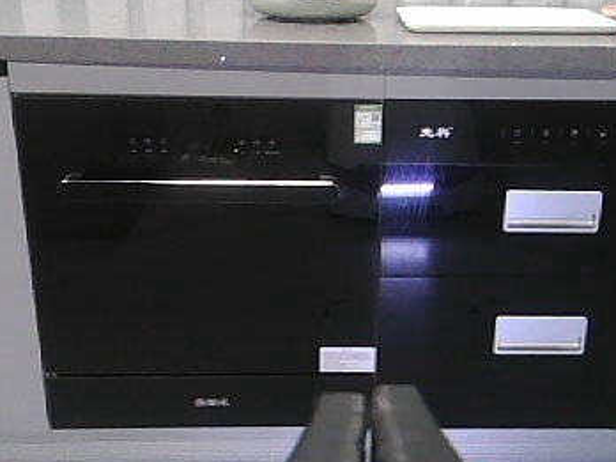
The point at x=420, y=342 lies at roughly 1.56 m from the camera.
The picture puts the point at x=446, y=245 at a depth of 1.49 m.
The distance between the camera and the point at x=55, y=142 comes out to 1.43 m.
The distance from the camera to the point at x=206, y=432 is 1.64 m.
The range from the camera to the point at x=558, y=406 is 1.61 m.
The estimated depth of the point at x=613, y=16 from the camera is 1.56 m.
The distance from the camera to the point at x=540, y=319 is 1.54 m.
